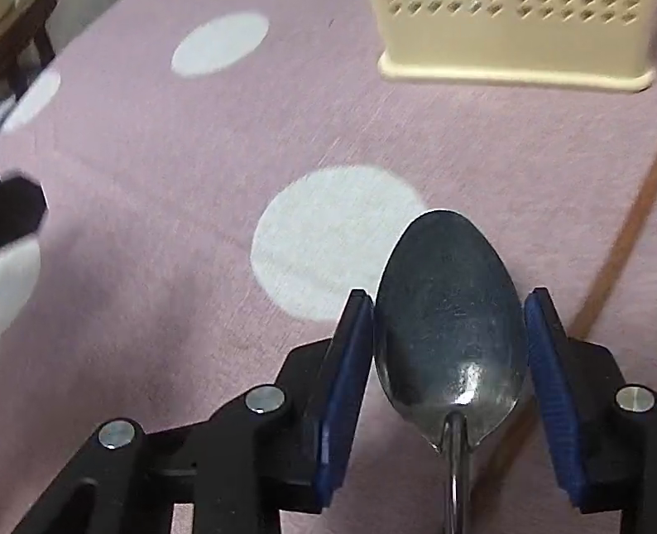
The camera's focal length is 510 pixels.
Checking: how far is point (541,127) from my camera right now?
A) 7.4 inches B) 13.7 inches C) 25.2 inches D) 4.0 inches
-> A
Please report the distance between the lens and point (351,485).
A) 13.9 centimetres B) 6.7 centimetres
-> A
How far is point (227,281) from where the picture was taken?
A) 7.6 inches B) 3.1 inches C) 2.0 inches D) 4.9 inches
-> A
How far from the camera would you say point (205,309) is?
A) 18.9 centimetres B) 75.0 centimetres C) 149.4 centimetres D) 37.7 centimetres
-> A
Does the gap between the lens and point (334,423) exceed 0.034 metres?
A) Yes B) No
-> A
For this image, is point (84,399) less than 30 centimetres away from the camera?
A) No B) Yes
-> B
